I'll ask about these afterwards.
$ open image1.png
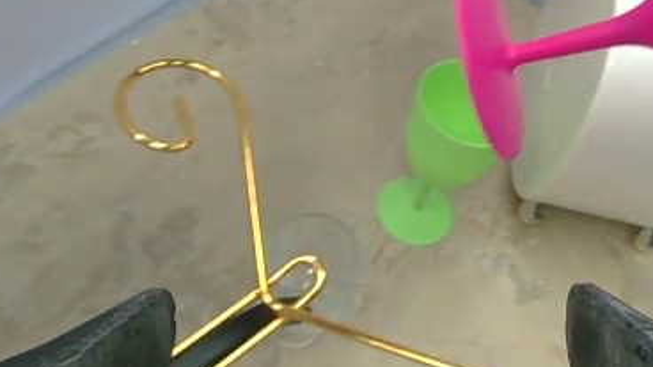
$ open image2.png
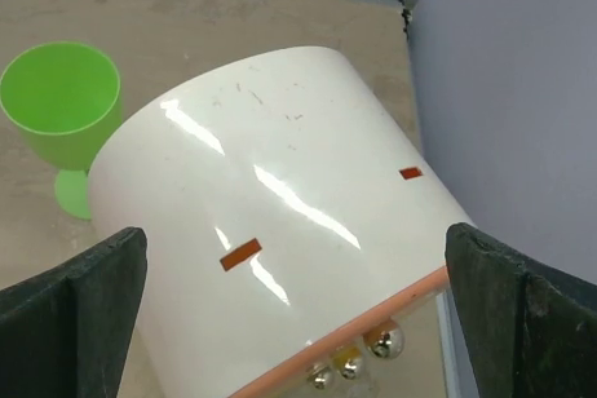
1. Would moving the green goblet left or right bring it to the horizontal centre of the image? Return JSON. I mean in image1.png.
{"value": "left"}
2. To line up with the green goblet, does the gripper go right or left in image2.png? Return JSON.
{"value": "left"}
